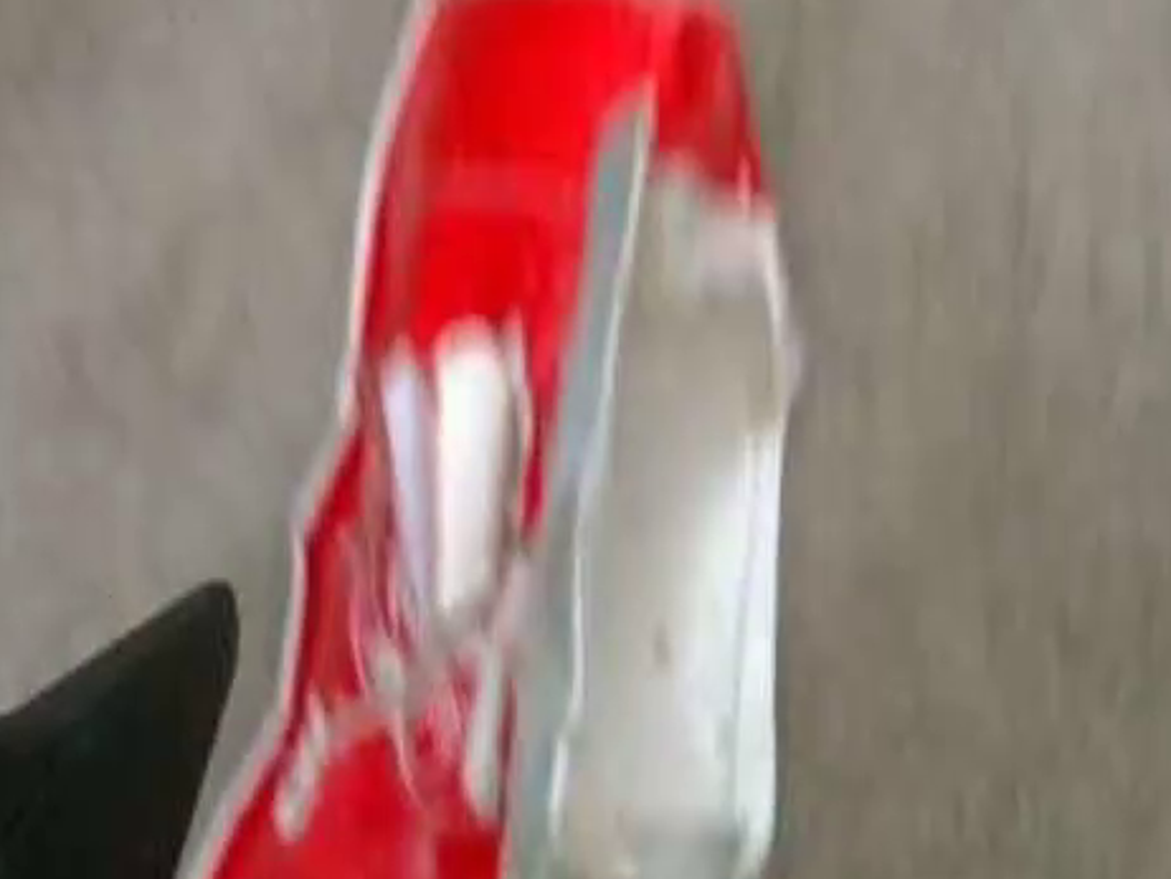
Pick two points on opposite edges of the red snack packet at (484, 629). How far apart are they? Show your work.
Actual size ≈ 8.0 cm
Opposite edges: (296, 580), (771, 706)
Size in the image = √((771 - 296)² + (706 - 580)²) = 491 px
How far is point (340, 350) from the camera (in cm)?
23.8
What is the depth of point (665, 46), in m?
0.206
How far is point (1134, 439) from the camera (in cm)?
21.8
